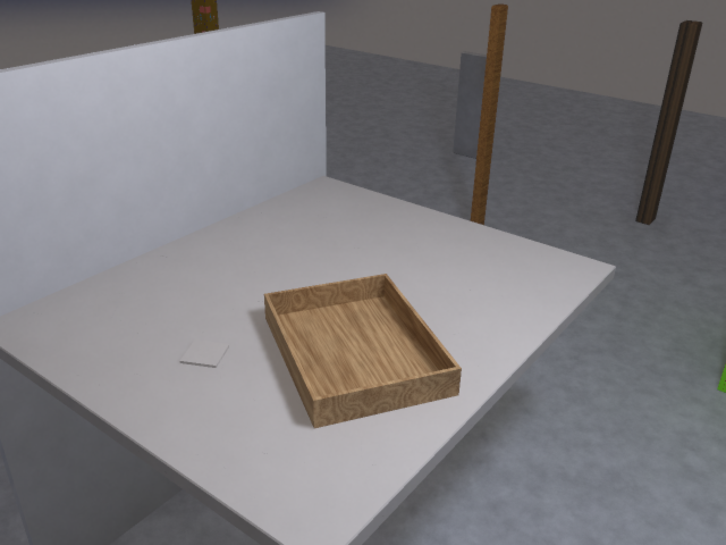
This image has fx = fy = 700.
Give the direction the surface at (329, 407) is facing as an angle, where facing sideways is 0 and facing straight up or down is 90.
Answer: 0°
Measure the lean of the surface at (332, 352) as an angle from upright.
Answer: 90°
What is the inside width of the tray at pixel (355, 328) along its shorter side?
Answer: 22 cm
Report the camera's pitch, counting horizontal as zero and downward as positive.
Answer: 29°
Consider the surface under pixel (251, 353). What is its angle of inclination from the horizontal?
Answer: 0°
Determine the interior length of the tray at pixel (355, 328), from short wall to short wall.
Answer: 30 cm
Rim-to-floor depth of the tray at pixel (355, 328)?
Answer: 5 cm
